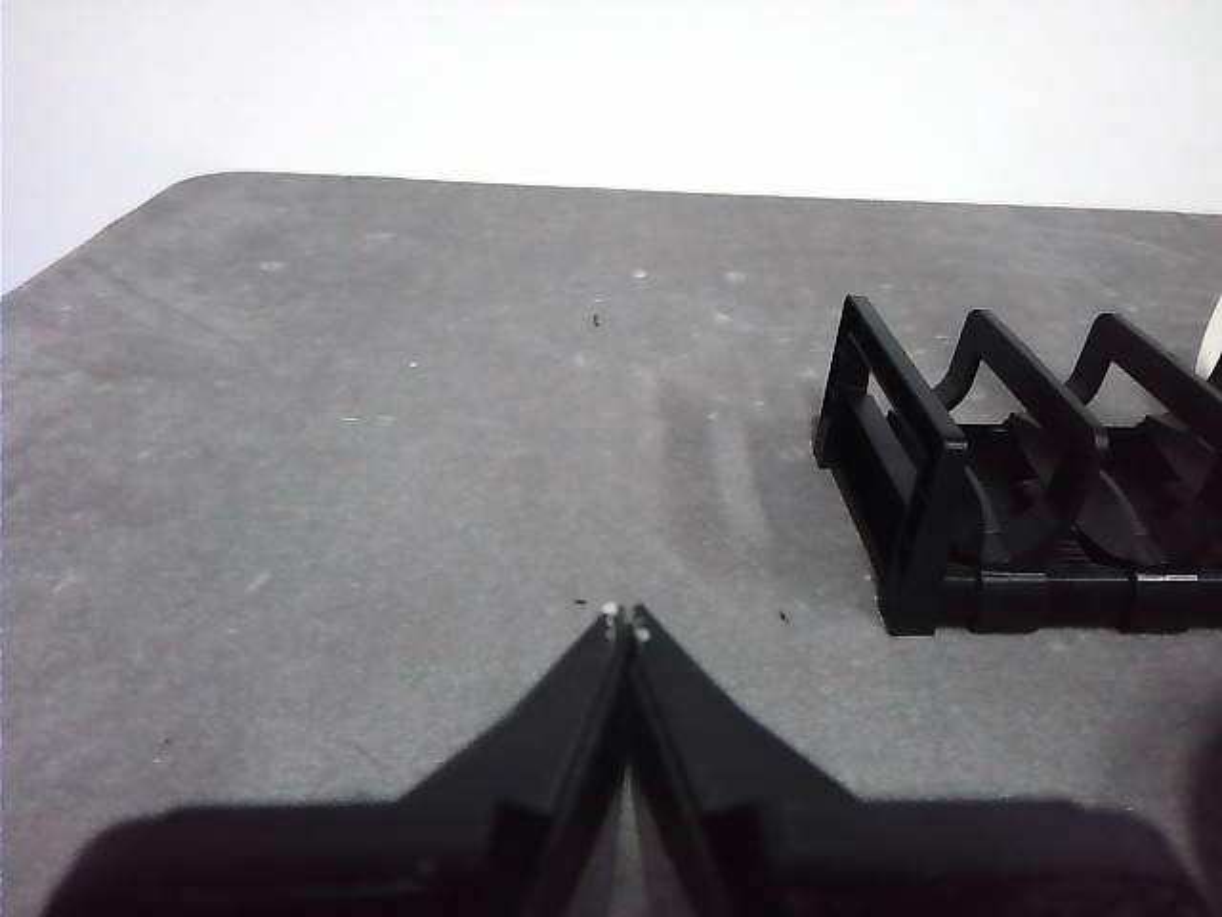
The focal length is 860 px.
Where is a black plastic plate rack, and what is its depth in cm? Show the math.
Pixel: (1045, 516)
Endpoints: (1017, 339), (1017, 631)
Span in pixels = 631 − 339 = 292 px
Real span ≈ 10.9 cm
Distance from the camera = focal length × real span ÷ span in pixels = 860 × 10.9 ÷ 292 = 32.1 cm
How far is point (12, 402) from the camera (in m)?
0.403
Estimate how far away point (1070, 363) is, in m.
0.498
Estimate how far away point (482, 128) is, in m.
0.721
